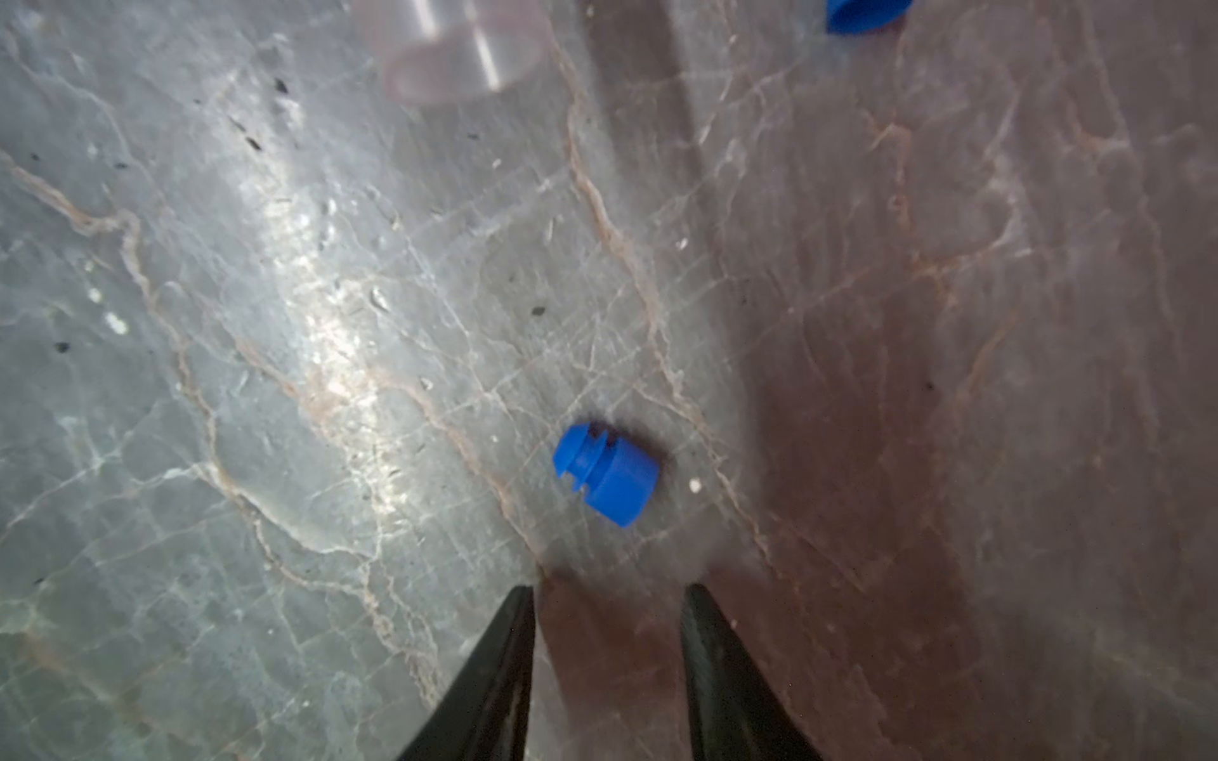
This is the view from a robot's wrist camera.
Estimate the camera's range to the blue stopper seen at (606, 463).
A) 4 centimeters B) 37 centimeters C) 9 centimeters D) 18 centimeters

C

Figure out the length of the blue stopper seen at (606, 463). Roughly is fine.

2 centimeters

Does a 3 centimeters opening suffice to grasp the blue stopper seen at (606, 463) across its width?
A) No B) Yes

B

